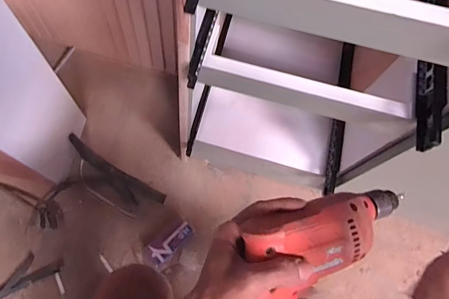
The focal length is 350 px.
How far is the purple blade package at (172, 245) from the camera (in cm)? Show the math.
Edge pixels: (187, 222), (149, 264)
True size ~ 11.9 cm
Size in pixels = sqrt((187 - 149)**2 + (264 - 222)**2) = 57 px
Distance = focal length * true size / size in pixels = 350 * 11.9 / 57 = 73.1 cm
